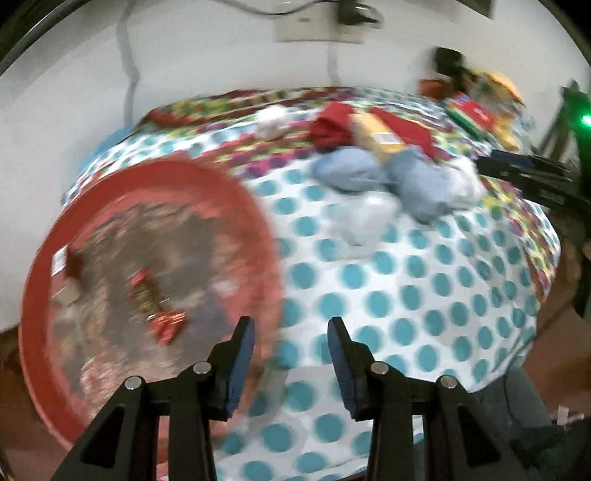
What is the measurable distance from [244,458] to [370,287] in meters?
0.18

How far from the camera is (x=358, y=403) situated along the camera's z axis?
6.1 centimetres

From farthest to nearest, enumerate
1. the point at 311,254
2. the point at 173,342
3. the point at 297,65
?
the point at 297,65
the point at 311,254
the point at 173,342

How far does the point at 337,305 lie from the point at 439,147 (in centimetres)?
33.5

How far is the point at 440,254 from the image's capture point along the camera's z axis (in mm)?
215

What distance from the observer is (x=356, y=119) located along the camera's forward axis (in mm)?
260

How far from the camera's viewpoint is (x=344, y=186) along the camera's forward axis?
23.8 cm

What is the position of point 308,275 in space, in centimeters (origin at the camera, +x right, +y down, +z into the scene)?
(1.1, 3.0, 20.1)

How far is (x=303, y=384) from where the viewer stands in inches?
5.98

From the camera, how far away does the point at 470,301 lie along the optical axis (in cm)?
18.6

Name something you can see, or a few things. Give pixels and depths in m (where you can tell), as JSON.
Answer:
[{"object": "round red tray", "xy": [40, 286]}, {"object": "red foil wrapper", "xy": [156, 305], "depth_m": 0.166}]

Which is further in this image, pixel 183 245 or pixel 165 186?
pixel 165 186

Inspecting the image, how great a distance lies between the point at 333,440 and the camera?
12.7cm

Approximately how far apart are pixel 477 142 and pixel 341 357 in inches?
20.86

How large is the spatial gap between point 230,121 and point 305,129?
0.13 m

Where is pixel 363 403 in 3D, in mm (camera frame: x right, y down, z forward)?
(23, 52, 61)

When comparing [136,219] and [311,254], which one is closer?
[311,254]

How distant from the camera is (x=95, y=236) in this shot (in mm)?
221
